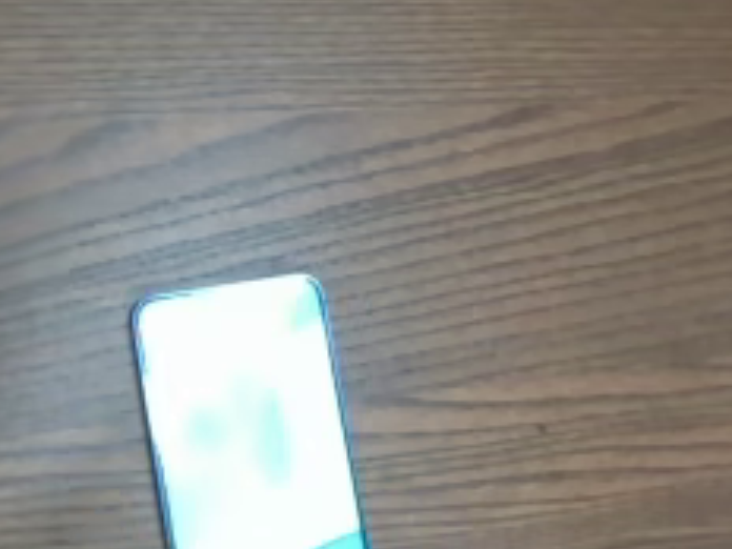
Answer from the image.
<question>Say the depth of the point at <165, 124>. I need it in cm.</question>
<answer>~40.3 cm.</answer>
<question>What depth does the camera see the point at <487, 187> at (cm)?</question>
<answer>~44.9 cm.</answer>
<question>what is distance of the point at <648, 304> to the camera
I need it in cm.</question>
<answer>~46.7 cm.</answer>
